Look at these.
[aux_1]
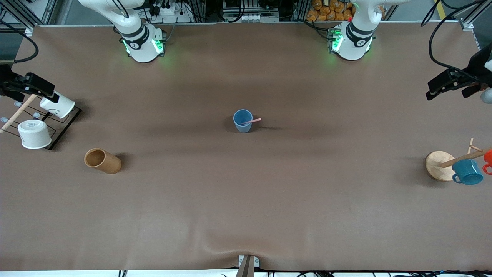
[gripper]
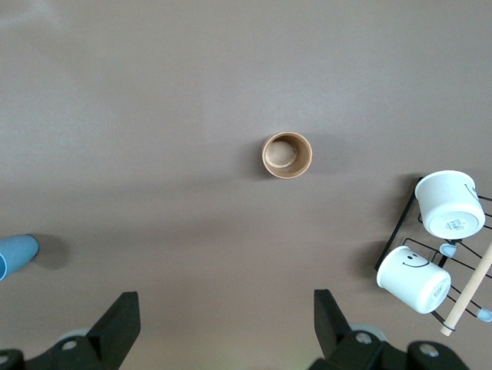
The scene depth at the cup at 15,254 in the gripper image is 23 inches.
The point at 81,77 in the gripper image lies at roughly 23 inches from the camera.
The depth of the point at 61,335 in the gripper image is 27 inches.
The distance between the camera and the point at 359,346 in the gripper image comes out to 4 inches.
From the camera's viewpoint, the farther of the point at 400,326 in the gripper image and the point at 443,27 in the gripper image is the point at 400,326 in the gripper image.
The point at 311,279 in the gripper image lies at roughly 26 inches from the camera.
